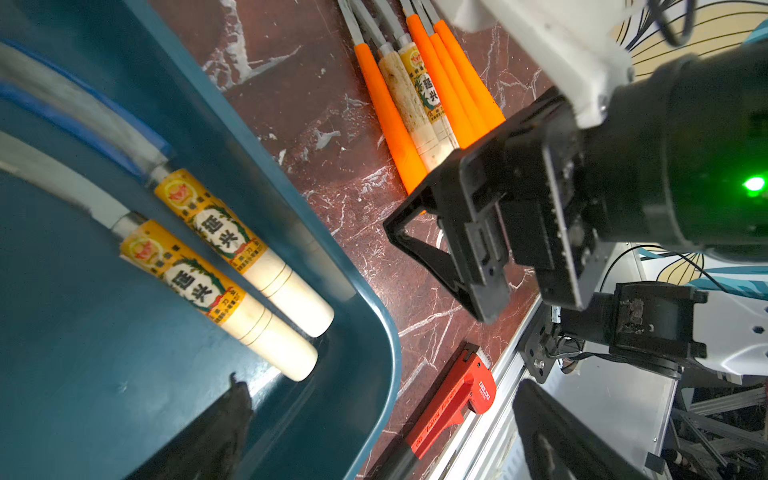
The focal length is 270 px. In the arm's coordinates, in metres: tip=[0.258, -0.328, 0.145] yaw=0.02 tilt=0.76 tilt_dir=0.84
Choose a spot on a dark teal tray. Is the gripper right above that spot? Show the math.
Dark teal tray: pixel (116, 362)
Going straight down, the gripper lands at: (299, 327)
Error right in the picture ~ -0.094 m
Error up in the picture ~ -0.009 m
Picture right, in the arm's axes = (cos(yaw), sin(yaw)) = (cos(0.02), sin(0.02)) = (1.000, 0.020)
Picture up, in the arm's axes = (-sin(yaw), cos(yaw)) = (-0.020, 1.000)
Move = error right * picture right + error up * picture up = -0.094 * (1.000, 0.020) + (-0.009) * (-0.020, 1.000) = (-0.094, -0.011) m
Goal = tip + move = (0.258, -0.328) + (-0.094, -0.011) = (0.164, -0.339) m
Distance to move = sqrt((-0.094)**2 + (-0.011)**2) = 0.095 m
Lined up (within 0.02 m)? 0.095 >= 0.02, so no
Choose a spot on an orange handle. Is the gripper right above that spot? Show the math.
Orange handle: pixel (412, 171)
Going straight down, the gripper lands at: (299, 327)
Error right in the picture ~ 0.101 m
Error up in the picture ~ 0.118 m
Picture right, in the arm's axes = (cos(yaw), sin(yaw)) = (cos(0.02), sin(0.02)) = (1.000, 0.020)
Picture up, in the arm's axes = (-sin(yaw), cos(yaw)) = (-0.020, 1.000)
Move = error right * picture right + error up * picture up = 0.101 * (1.000, 0.020) + 0.118 * (-0.020, 1.000) = (0.099, 0.120) m
Goal = tip + move = (0.258, -0.328) + (0.099, 0.120) = (0.357, -0.208) m
Distance to move = sqrt(0.099**2 + 0.120**2) = 0.156 m
Lined up (within 0.02 m)? 0.156 >= 0.02, so no
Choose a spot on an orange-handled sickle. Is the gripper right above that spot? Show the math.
Orange-handled sickle: pixel (457, 117)
Going straight down, the gripper lands at: (299, 327)
Error right in the picture ~ 0.157 m
Error up in the picture ~ 0.178 m
Picture right, in the arm's axes = (cos(yaw), sin(yaw)) = (cos(0.02), sin(0.02)) = (1.000, 0.020)
Picture up, in the arm's axes = (-sin(yaw), cos(yaw)) = (-0.020, 1.000)
Move = error right * picture right + error up * picture up = 0.157 * (1.000, 0.020) + 0.178 * (-0.020, 1.000) = (0.153, 0.181) m
Goal = tip + move = (0.258, -0.328) + (0.153, 0.181) = (0.411, -0.147) m
Distance to move = sqrt(0.153**2 + 0.181**2) = 0.237 m
Lined up (within 0.02 m)? 0.237 >= 0.02, so no
